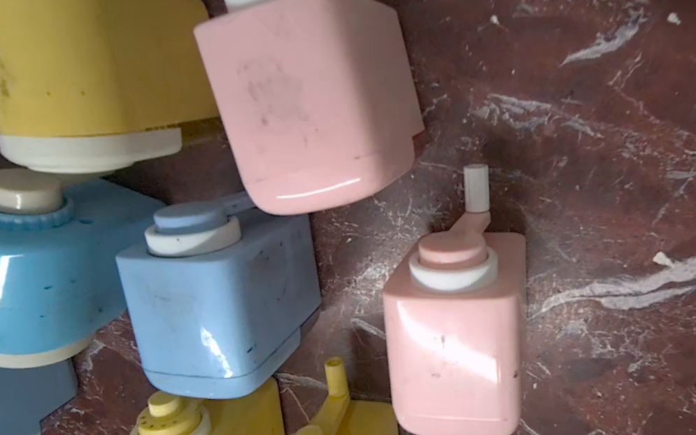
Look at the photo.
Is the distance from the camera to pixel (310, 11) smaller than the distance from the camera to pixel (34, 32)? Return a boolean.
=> True
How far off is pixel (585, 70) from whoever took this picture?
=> 198 millimeters.
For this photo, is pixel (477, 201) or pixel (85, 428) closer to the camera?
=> Pixel (477, 201).
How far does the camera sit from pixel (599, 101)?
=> 198 millimeters.
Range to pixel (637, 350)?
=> 217 millimeters.
